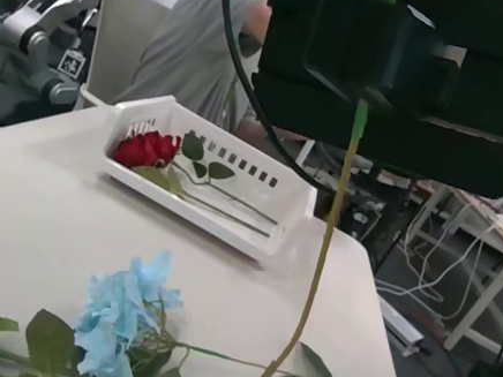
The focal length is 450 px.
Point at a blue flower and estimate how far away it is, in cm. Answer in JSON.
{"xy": [115, 314], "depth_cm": 38.8}
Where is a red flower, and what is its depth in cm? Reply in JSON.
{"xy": [141, 150], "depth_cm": 75.5}
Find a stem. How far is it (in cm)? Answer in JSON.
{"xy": [362, 108], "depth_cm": 14.8}
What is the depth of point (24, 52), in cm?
195.7
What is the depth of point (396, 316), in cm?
252.4
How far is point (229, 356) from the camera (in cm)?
52.7
